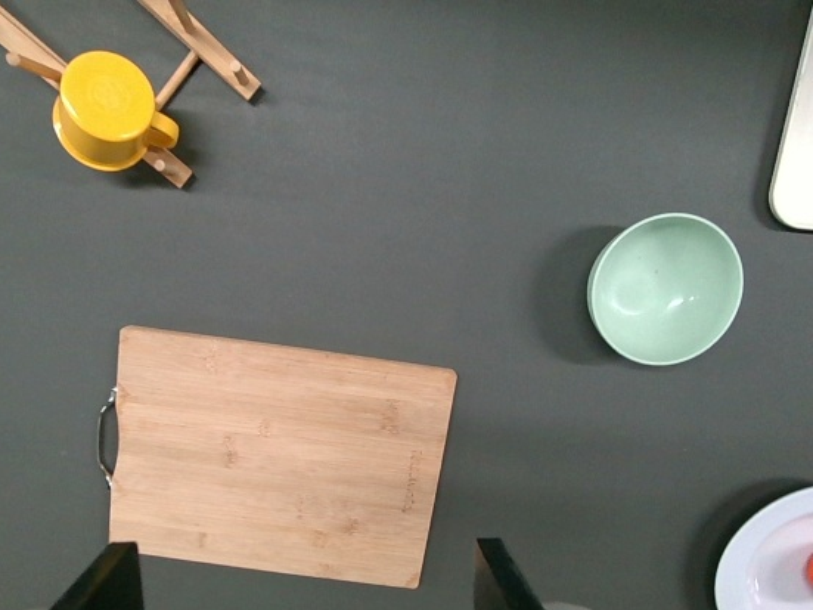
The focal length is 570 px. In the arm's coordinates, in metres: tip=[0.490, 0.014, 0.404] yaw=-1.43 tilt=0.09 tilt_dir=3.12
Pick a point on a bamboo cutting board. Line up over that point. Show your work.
Bamboo cutting board: at (284, 455)
Where the gripper would land: (340, 354)
Offset right in the image ≈ -0.059 m
Offset up in the image ≈ -0.102 m
Image right, in the arm's axes = (cos(yaw), sin(yaw)) = (cos(-1.43), sin(-1.43)) = (0.140, -0.990)
Image up, in the arm's axes = (-sin(yaw), cos(yaw)) = (0.990, 0.140)
Move = offset right * image right + offset up * image up = -0.059 * (0.140, -0.990) + (-0.102) * (0.990, 0.140) = (-0.109, 0.044) m
Target = tip + move = (0.490, 0.014) + (-0.109, 0.044) = (0.381, 0.058) m
Length of the move = sqrt((-0.109)^2 + 0.044^2) = 0.118 m
Lined up to begin with (within 0.02 m)? 0.118 >= 0.02, so no
